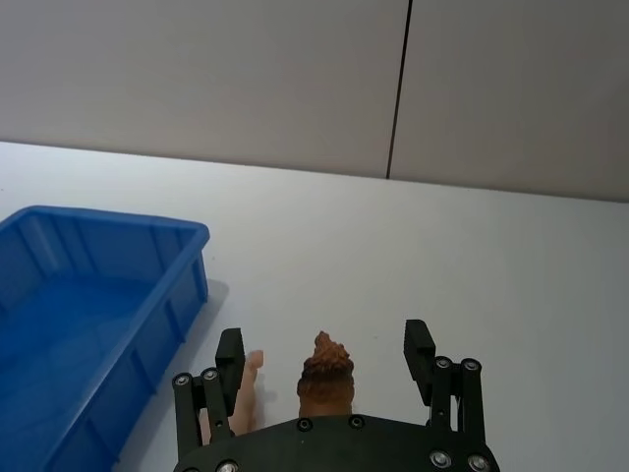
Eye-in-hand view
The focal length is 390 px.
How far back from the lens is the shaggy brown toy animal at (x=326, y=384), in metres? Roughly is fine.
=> 0.21 metres
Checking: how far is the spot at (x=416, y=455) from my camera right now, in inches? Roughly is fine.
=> 4 inches
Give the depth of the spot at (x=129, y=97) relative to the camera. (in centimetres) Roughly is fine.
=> 56 centimetres
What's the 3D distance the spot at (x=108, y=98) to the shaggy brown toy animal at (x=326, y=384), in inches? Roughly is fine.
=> 22 inches
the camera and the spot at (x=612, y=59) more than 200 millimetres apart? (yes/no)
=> yes
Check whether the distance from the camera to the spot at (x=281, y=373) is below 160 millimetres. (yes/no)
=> no
